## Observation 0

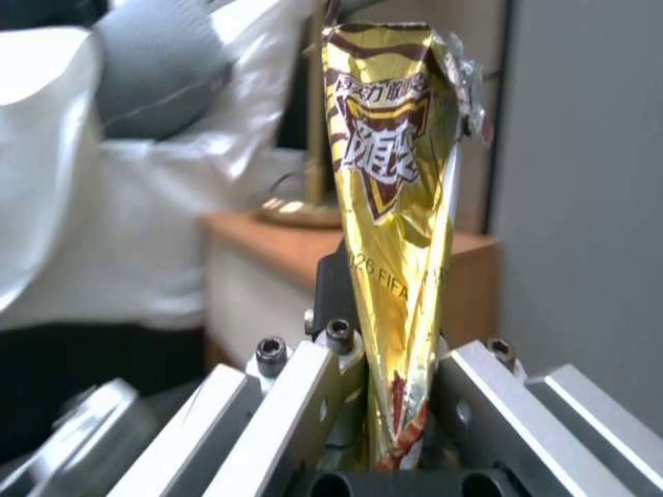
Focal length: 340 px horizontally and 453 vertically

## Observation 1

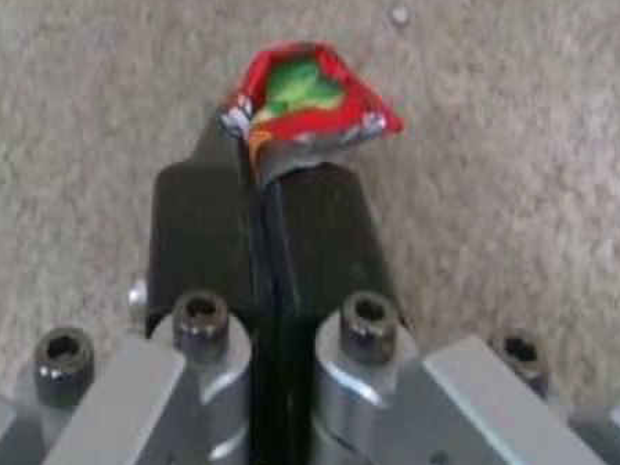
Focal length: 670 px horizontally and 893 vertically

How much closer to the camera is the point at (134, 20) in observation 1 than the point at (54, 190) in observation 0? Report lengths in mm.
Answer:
281
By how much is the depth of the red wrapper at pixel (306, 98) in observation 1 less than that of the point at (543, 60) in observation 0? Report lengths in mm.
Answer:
303
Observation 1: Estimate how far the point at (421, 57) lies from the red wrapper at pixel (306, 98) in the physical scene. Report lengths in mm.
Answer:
25
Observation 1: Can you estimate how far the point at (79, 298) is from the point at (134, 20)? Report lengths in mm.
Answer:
45
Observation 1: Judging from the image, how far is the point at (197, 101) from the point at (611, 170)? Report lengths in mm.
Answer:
76
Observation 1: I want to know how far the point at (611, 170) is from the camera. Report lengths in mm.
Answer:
132
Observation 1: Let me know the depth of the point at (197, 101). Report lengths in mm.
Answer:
134
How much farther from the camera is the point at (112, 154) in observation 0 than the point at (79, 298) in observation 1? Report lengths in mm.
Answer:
346
